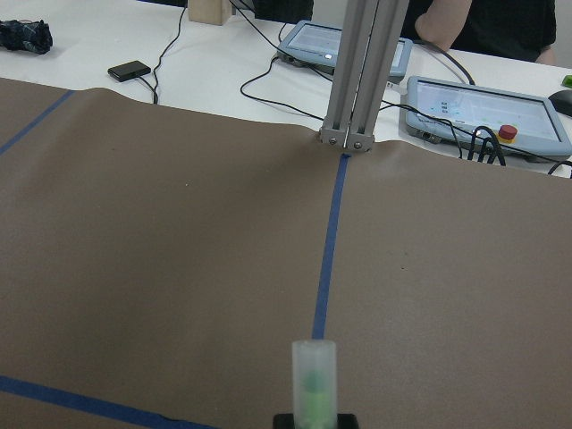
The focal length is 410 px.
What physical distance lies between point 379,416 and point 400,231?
20.1 cm

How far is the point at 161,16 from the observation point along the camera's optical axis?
1.109m

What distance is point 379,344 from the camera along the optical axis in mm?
350

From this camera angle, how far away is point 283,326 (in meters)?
0.354

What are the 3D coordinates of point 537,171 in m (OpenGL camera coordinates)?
(0.446, 0.080, -0.734)

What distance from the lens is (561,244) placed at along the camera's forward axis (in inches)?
17.95

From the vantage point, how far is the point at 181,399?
30.3 centimetres

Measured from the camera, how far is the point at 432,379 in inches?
13.05

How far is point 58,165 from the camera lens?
47.8 cm

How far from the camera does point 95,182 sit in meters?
0.462

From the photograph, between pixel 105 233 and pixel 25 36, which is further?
pixel 25 36

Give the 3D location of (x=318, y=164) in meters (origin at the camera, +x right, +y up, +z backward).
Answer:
(0.041, 0.064, -0.520)

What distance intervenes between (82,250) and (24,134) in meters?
0.225

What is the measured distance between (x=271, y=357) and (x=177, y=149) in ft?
0.980

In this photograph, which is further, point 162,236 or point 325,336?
point 162,236

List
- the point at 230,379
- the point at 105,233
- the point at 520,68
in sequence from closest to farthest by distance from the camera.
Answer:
the point at 230,379 < the point at 105,233 < the point at 520,68

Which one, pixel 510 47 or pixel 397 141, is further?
pixel 510 47

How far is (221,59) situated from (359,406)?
2.773 ft

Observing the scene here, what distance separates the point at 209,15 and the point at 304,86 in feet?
1.279

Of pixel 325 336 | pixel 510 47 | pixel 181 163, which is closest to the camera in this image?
pixel 325 336

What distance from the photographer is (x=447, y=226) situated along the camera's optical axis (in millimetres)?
460

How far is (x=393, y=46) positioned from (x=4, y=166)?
45.6 cm

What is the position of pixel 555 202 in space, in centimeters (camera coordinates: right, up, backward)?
(33.1, 1.7, -50.8)
